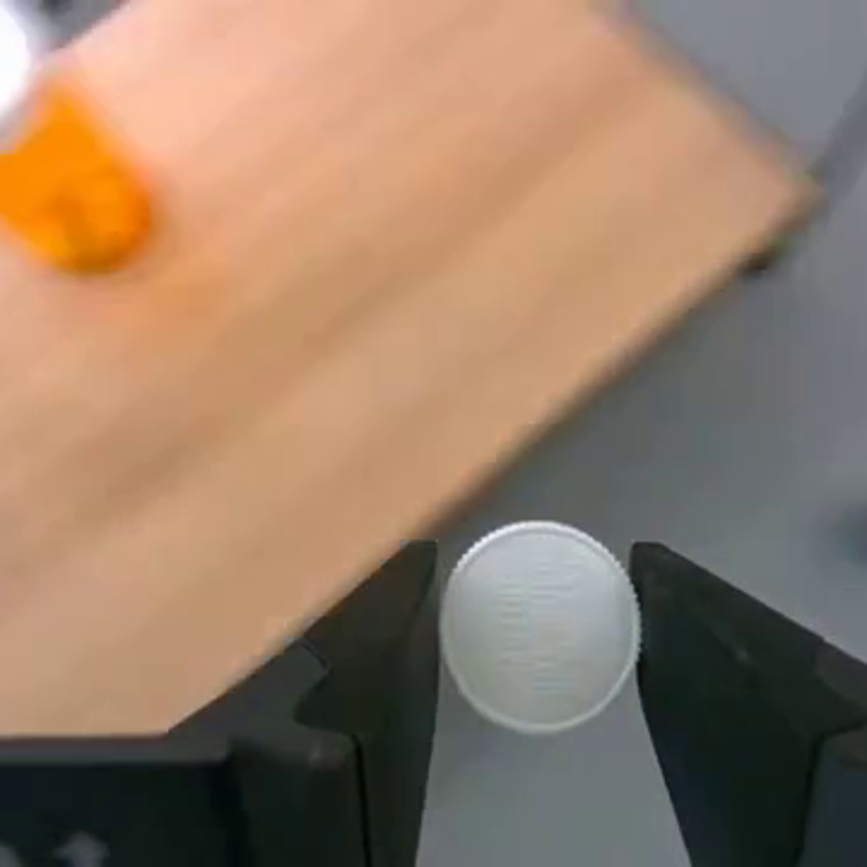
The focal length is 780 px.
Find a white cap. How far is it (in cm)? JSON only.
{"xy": [540, 610], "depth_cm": 10.7}
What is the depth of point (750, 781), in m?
0.069
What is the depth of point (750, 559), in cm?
24.6
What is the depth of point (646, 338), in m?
0.222
